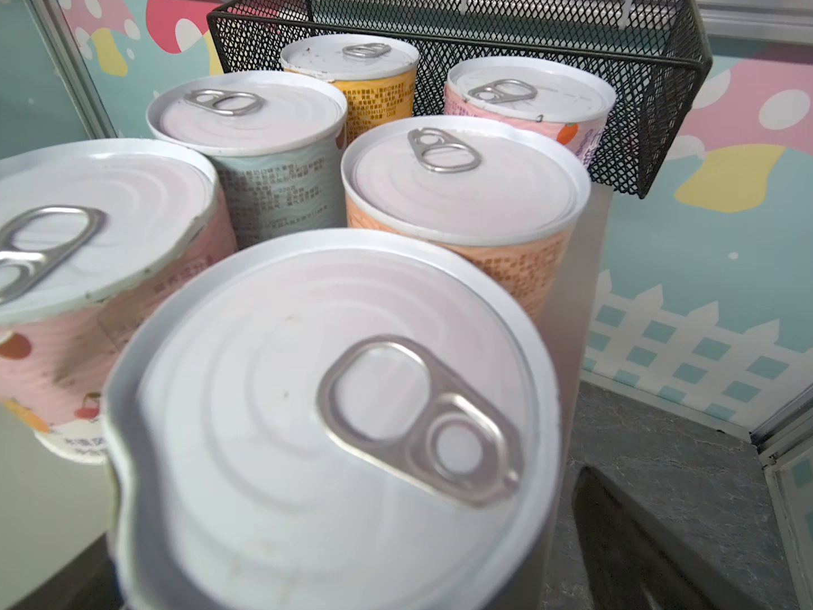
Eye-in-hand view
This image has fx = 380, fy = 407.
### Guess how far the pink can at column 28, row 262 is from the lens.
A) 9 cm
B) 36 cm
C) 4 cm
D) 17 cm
A

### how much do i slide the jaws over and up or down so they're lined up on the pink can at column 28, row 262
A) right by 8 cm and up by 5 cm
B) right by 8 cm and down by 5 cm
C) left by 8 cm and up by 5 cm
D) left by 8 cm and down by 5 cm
C

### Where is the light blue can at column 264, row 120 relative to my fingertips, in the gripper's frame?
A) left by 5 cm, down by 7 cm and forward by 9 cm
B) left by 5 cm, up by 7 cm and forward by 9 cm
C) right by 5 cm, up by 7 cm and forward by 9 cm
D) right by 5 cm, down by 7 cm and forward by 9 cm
B

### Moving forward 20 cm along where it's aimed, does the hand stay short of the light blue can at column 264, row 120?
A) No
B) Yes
A

